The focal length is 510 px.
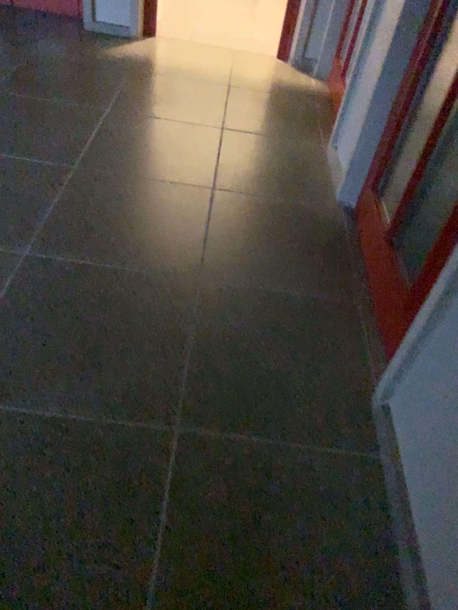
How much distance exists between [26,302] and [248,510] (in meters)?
1.03

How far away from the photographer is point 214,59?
3996 mm

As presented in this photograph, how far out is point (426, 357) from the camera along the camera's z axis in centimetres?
137

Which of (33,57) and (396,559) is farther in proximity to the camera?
(33,57)

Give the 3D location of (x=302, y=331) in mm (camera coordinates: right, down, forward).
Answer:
(277, 121, 1871)

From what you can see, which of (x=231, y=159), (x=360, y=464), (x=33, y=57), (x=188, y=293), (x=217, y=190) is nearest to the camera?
(x=360, y=464)

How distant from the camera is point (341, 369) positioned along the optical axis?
5.77ft

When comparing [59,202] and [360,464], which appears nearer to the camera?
[360,464]

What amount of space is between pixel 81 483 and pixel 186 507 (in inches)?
11.1

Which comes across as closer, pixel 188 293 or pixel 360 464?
pixel 360 464

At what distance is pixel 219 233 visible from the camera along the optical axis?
2248 millimetres

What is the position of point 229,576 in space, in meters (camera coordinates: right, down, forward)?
(0.00, 0.67, 1.22)

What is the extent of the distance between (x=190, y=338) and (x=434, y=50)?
1423mm

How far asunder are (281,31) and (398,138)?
283cm

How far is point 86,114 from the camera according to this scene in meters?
2.94

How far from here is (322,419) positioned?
1589mm

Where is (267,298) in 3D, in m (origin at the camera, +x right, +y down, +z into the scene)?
(0.15, 0.00, 1.98)

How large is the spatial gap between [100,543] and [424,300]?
3.61 ft

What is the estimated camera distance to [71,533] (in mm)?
1234

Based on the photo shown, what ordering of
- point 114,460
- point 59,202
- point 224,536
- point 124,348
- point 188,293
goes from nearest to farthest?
point 224,536, point 114,460, point 124,348, point 188,293, point 59,202

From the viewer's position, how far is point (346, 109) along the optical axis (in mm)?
2734

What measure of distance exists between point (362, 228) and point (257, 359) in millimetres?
854

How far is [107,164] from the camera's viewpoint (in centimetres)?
256
